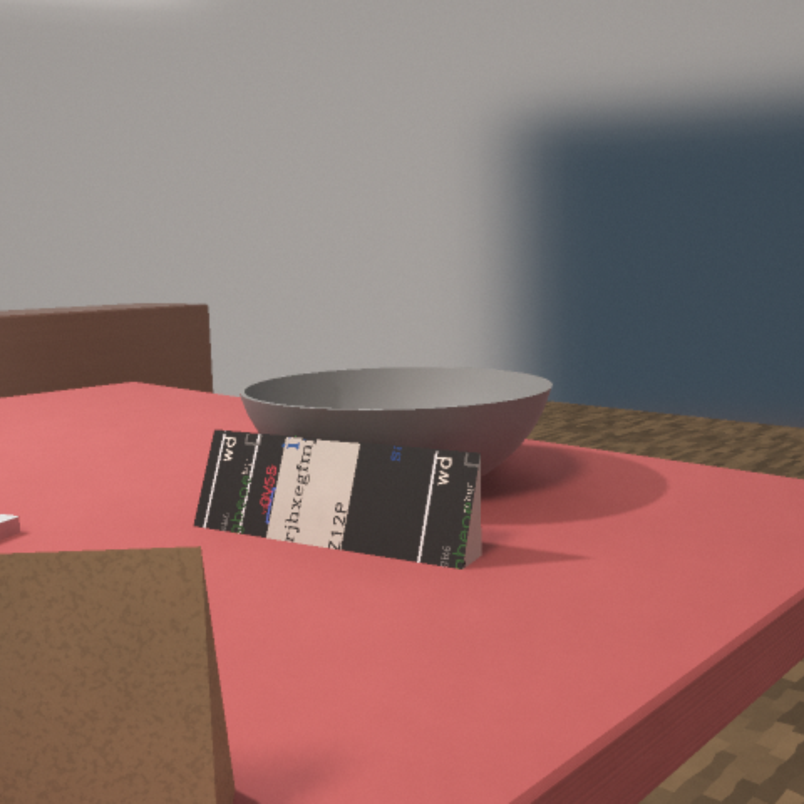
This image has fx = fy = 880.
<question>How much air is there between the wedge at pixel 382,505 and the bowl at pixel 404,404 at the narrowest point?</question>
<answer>17 mm.</answer>
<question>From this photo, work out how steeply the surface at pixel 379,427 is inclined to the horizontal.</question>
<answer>70 degrees.</answer>
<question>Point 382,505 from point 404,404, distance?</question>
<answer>210 mm.</answer>
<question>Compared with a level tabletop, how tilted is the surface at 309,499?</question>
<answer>66 degrees.</answer>
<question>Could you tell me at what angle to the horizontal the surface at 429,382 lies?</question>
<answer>69 degrees.</answer>
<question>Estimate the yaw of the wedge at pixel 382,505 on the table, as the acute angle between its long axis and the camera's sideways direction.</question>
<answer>28 degrees.</answer>
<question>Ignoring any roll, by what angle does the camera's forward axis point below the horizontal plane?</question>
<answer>9 degrees.</answer>
